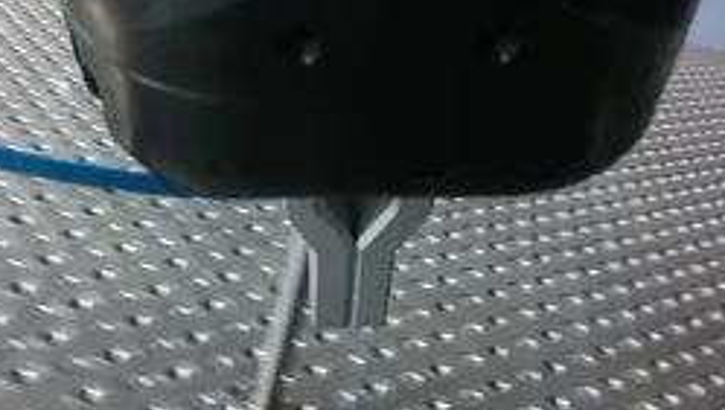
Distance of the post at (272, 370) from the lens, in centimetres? Looks like 23.9 cm.
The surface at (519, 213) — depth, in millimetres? Roughly 422 mm.
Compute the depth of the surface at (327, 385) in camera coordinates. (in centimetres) The camera is 27.6 cm from the surface at (327, 385).
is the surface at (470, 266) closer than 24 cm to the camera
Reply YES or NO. NO.
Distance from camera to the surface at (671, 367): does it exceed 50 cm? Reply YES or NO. NO.
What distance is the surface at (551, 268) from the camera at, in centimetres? Roughly 38.1 cm.
